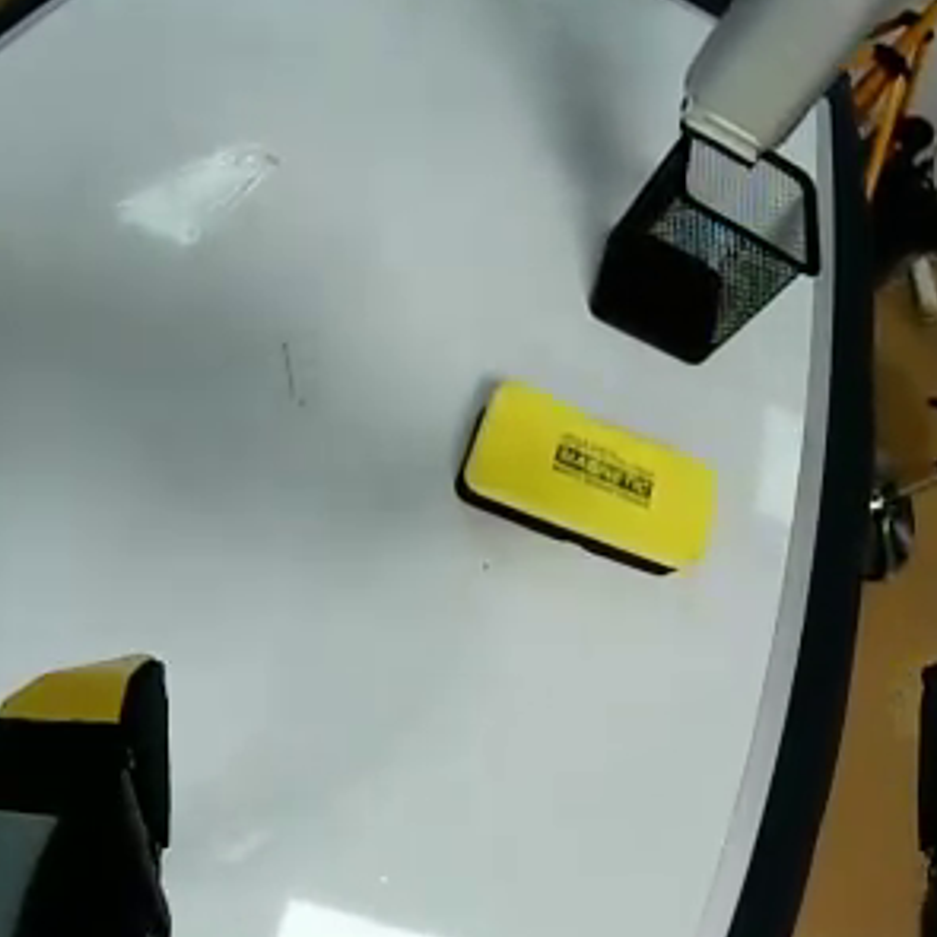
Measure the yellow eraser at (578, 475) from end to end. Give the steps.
Real size ≈ 11.1 cm
Endpoints: (473, 435), (711, 526)
Size in pixels = √((711 - 473)² + (526 - 435)²) = 255 px
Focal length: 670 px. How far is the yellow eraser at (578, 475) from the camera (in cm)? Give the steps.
Depth = focal length · real size / size in pixels = 670 · 11.1 / 255 = 29.2 cm
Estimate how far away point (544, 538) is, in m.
0.285
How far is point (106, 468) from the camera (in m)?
0.226
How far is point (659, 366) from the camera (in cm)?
35.1
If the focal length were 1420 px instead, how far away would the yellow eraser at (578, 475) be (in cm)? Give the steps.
Depth = focal length · real size / size in pixels = 1420 · 11.1 / 255 = 61.8 cm
